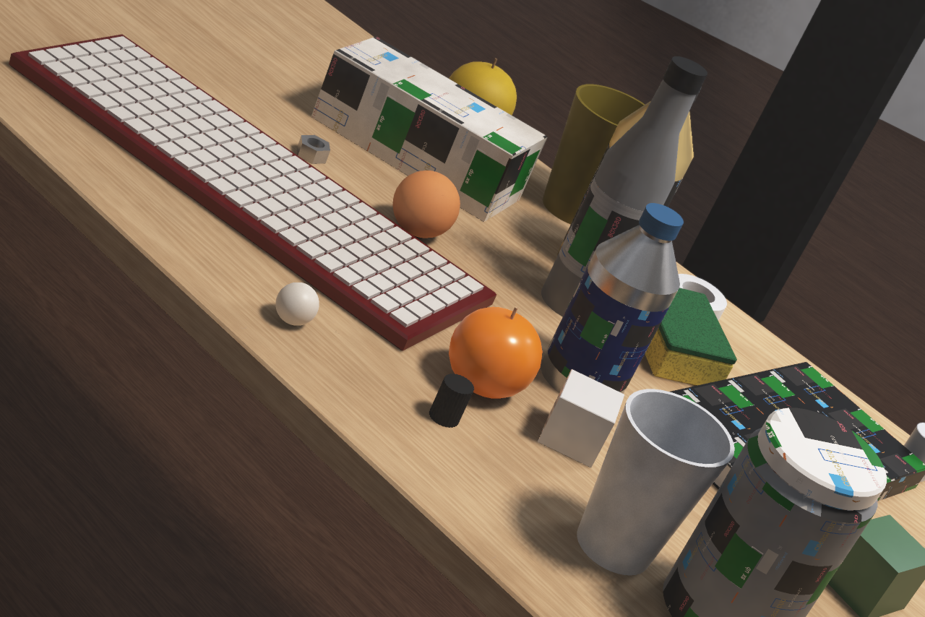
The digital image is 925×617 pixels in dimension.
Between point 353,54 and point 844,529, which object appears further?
point 353,54

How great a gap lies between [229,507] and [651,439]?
3.514 ft

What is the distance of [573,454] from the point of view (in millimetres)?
1083

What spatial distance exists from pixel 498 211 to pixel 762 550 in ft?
1.732

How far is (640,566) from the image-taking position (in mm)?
995

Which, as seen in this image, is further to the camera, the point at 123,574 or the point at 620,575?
the point at 123,574

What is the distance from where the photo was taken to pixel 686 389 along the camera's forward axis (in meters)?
1.183

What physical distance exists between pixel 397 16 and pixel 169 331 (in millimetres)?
1597

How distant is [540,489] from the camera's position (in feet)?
3.414

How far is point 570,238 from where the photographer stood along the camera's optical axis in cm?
123.6

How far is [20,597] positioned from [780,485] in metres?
1.098

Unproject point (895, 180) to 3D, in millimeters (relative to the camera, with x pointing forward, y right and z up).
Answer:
(3970, 1142, 339)

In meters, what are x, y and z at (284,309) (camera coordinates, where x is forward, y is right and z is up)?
(1.079, -0.128, -0.001)

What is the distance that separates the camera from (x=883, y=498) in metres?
1.197

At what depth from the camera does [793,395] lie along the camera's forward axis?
1.238m

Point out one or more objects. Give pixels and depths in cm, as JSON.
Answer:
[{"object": "block", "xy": [881, 569], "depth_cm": 103.8}]

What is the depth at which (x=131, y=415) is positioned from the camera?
2.055m

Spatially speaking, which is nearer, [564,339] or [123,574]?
[564,339]
